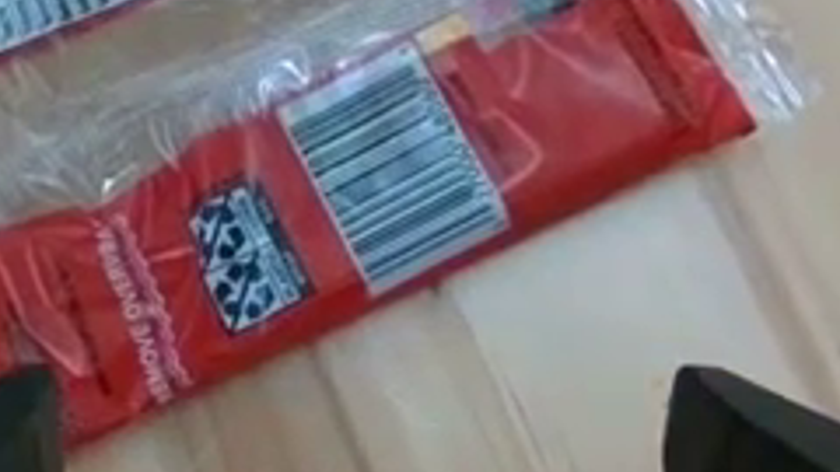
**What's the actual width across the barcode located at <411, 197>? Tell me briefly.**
Somewhere near 1.1 in.

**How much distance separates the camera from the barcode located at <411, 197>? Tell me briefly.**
It's roughly 8.0 in from the lens.

